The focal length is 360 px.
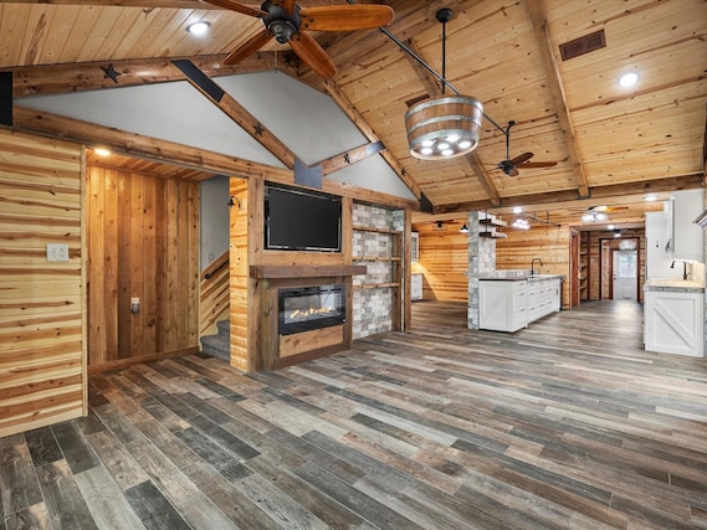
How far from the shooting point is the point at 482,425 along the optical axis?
2.71 meters

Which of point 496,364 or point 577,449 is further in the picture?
point 496,364

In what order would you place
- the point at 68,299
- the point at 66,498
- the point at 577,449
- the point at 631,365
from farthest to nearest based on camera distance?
the point at 631,365
the point at 68,299
the point at 577,449
the point at 66,498

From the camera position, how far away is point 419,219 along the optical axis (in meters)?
8.03

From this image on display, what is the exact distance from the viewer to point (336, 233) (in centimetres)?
516

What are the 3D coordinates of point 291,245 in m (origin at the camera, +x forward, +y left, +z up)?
(4.54, 0.78, 0.25)

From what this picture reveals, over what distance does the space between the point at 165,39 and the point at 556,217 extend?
9.26 m

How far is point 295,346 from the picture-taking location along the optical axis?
444cm

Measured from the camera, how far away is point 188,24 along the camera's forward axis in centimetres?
296

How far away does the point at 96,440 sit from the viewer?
8.25 feet

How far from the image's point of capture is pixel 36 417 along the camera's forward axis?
107 inches

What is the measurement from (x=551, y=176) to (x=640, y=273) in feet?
30.1

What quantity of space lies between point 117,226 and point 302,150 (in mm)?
2524

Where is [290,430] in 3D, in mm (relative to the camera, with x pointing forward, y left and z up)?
(2639, 466, -1215)

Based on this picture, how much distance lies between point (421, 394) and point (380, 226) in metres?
3.52

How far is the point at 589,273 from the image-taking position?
12530mm

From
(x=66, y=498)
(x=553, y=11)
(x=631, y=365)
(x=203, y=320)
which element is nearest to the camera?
(x=66, y=498)

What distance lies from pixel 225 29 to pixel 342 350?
155 inches

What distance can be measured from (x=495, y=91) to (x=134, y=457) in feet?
16.9

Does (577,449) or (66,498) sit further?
(577,449)

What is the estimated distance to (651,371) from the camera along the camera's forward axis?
4.03 metres

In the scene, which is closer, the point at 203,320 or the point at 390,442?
the point at 390,442

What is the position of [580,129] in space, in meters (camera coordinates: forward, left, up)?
(4.72, -2.98, 1.78)
